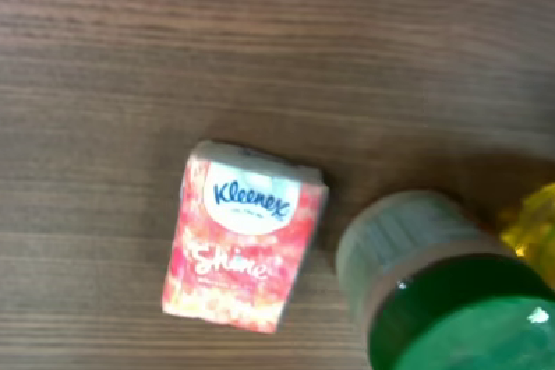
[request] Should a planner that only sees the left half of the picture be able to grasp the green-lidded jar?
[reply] no
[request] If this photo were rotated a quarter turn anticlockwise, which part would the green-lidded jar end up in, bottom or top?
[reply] top
